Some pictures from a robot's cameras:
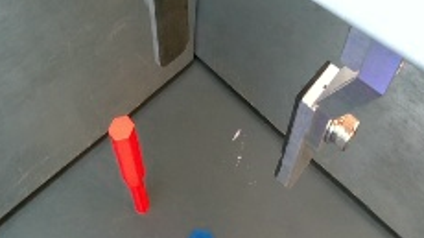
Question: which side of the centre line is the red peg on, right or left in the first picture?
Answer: left

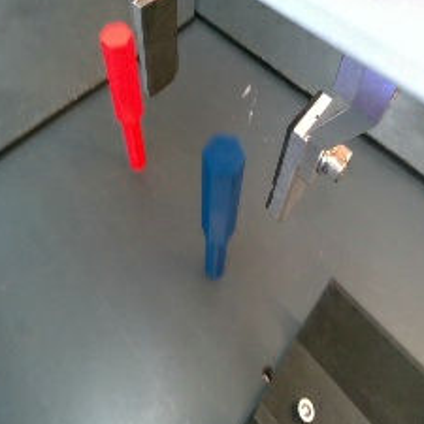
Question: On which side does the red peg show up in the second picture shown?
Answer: left

